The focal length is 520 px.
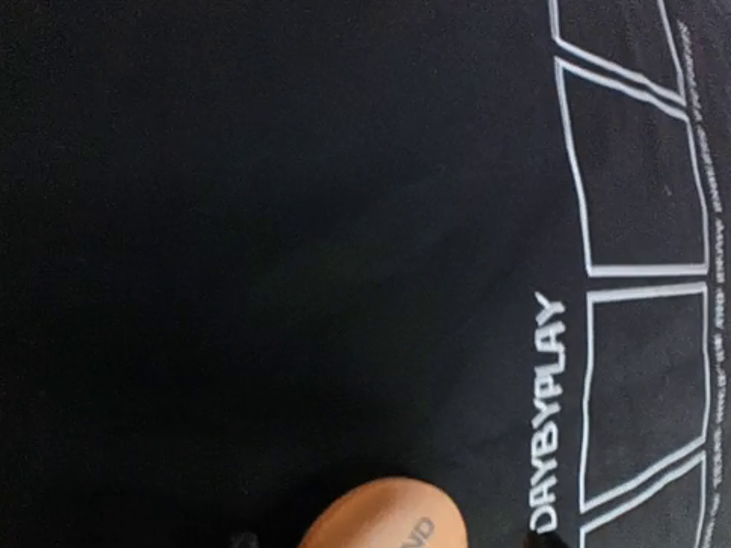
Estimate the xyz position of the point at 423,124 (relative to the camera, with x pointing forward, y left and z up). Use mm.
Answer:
(120, -14, 36)

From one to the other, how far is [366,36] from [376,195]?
0.04 meters

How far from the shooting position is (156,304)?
8.8 centimetres

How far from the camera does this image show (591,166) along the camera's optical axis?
152 millimetres

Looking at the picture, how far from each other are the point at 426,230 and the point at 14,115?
9.1 centimetres

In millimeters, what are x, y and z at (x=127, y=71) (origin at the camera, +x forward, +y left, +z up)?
(87, 46, 39)

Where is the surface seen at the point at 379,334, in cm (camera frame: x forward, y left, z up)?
(11.0, -0.3, -1.3)

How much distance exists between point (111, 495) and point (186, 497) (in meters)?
0.01

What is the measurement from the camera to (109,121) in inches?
3.35

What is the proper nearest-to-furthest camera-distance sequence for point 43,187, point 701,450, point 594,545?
1. point 43,187
2. point 594,545
3. point 701,450

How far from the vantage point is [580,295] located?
0.14 meters

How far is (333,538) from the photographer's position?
0.10m

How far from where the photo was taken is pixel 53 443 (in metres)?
0.08

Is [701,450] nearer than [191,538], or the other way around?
[191,538]

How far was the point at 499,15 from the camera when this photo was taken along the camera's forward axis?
13.7 cm

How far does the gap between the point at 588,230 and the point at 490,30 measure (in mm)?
67

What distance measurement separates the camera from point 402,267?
114 mm

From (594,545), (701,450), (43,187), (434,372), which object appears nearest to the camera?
(43,187)

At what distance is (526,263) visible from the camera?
13.4 centimetres

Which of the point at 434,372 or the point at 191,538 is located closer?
the point at 191,538

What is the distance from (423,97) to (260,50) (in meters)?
0.04

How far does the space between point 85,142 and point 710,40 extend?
1.003ft
